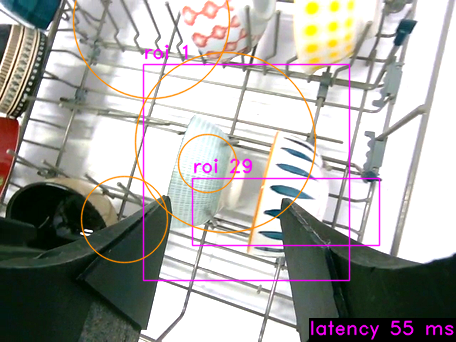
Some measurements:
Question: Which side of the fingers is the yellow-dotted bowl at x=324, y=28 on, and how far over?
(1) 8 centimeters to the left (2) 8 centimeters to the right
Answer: 2

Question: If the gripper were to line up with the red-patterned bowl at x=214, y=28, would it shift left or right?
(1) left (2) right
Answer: 1

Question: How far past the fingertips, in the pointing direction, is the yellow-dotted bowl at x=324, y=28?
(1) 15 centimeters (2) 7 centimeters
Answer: 1

